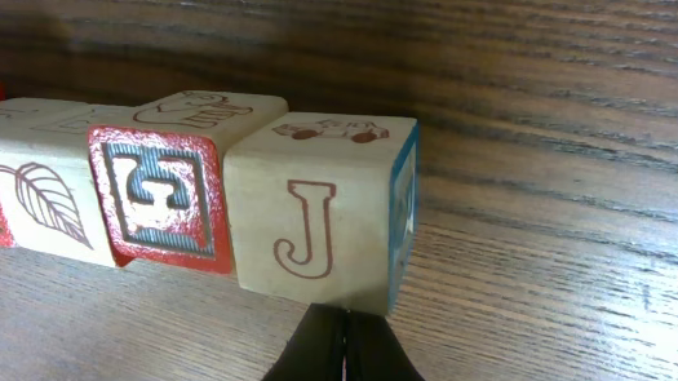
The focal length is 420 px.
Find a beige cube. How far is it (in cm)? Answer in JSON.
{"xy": [322, 173], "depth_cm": 6.9}
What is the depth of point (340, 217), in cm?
7.0
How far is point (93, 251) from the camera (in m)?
0.092
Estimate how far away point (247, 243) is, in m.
0.078
